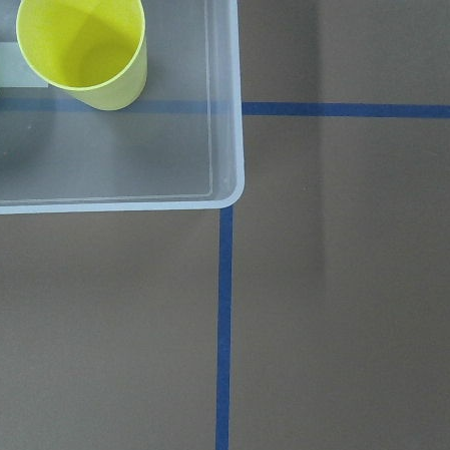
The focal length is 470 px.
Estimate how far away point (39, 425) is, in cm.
35.9
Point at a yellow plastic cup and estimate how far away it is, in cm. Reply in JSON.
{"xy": [86, 45], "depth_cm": 34.6}
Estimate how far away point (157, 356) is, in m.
0.358
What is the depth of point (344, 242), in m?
0.356
